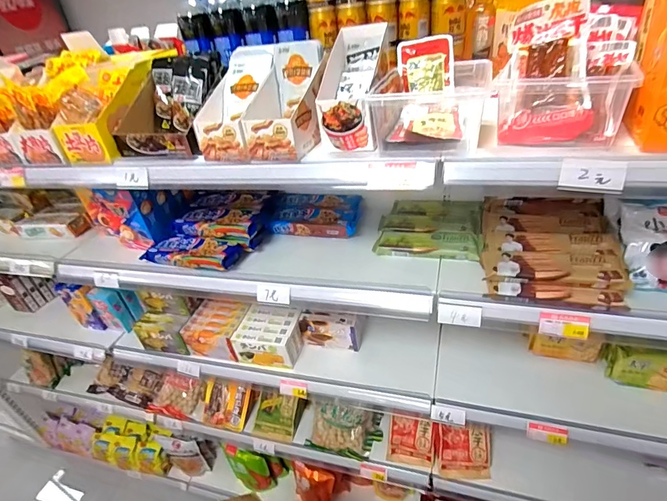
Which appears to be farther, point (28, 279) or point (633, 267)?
point (28, 279)

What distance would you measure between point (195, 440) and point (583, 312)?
4.628 ft

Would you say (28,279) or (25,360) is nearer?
(28,279)

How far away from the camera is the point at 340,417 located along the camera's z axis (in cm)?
108.2

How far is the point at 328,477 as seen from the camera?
1.247 m

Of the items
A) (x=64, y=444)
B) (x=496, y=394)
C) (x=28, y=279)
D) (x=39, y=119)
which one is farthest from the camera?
(x=64, y=444)

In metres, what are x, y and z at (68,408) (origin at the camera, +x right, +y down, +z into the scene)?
(-1.219, 0.724, 1.807)

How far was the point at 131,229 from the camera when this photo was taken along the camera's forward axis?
2.985 feet

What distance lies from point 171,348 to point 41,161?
54.5 centimetres

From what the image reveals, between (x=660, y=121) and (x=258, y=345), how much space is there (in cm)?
83.1

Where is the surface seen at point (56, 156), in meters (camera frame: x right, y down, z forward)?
(-0.521, -0.177, 0.740)

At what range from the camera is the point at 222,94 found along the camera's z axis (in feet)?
2.205

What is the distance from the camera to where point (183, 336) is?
1010mm

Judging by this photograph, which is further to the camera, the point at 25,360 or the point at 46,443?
the point at 46,443

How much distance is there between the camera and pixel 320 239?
35.51 inches

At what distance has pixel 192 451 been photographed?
147.4 cm

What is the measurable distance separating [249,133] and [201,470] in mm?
1458

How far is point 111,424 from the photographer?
1.683 m

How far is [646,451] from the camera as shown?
95.1cm

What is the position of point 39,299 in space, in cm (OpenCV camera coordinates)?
(-103.7, 17.1, 138.4)

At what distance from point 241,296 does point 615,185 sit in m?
0.890

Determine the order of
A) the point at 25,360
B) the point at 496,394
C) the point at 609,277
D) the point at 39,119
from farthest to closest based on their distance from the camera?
the point at 25,360
the point at 496,394
the point at 39,119
the point at 609,277

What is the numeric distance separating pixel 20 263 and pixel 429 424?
1.138 m
